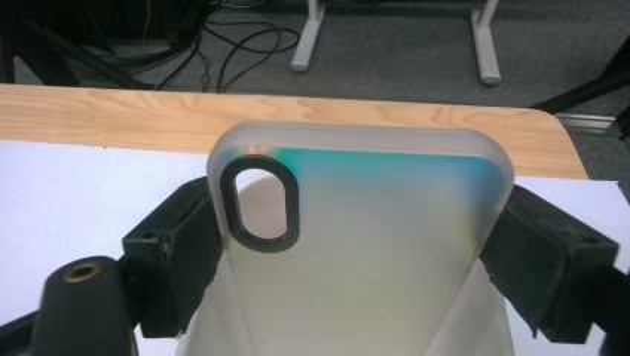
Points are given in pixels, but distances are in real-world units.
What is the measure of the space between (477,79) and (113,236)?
4.466 feet

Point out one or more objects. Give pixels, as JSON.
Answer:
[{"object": "frosted clear phone case", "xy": [364, 251]}]

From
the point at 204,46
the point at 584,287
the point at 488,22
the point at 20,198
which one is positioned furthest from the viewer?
the point at 204,46

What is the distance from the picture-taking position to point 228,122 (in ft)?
1.026

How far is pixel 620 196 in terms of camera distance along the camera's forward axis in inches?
8.82

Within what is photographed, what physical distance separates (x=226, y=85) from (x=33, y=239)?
46.65 inches

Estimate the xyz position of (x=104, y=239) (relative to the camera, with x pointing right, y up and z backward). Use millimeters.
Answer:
(-146, -44, -224)

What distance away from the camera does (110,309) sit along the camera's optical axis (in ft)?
0.171

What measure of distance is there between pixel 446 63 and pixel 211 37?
1.061 meters

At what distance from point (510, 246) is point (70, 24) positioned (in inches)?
60.58

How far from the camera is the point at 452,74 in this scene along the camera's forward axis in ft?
4.189

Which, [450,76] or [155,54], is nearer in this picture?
[450,76]

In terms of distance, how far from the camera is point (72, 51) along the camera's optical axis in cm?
117.5

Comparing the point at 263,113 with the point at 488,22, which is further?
the point at 488,22

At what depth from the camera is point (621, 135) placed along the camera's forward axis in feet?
3.477

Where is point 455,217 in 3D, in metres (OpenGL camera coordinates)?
(0.033, -0.010, -0.076)

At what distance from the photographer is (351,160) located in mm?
69

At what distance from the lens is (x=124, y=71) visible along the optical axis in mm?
1324
